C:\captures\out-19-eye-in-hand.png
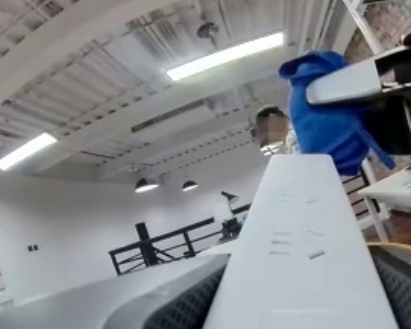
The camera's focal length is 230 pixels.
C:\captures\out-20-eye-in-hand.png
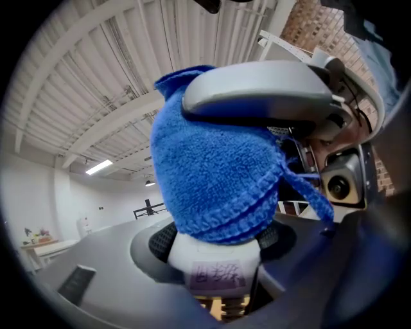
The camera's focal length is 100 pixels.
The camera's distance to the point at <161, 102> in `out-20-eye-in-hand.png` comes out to one hundred forty-one centimetres.
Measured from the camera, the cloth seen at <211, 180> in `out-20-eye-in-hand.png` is five centimetres away.
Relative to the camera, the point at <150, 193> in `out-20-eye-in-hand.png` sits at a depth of four hundred thirty-seven centimetres.
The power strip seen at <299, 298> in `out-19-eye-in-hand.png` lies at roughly seven centimetres from the camera.
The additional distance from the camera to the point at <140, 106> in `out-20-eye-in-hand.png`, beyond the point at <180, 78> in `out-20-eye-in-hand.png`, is one hundred twenty-five centimetres.
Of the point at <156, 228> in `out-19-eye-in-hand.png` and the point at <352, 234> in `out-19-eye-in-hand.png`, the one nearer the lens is the point at <352, 234> in `out-19-eye-in-hand.png`.
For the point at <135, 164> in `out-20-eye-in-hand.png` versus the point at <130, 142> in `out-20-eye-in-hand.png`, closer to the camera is the point at <130, 142> in `out-20-eye-in-hand.png`.
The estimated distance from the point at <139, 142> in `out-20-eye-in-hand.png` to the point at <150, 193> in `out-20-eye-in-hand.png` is three hundred one centimetres.
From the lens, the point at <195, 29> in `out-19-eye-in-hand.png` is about two hundred thirty-one centimetres away.
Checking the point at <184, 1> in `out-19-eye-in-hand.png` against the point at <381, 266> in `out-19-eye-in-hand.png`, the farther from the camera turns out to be the point at <184, 1> in `out-19-eye-in-hand.png`.
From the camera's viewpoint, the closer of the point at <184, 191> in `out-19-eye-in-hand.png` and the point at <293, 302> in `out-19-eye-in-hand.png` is the point at <293, 302> in `out-19-eye-in-hand.png`.
